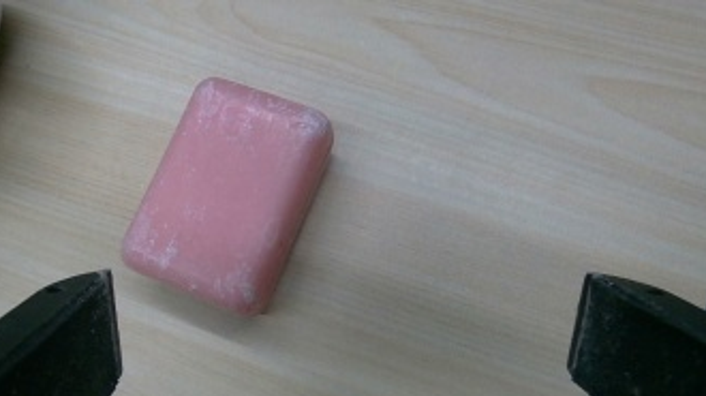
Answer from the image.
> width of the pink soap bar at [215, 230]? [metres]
0.052 metres
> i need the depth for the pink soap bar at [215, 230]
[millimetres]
155 millimetres
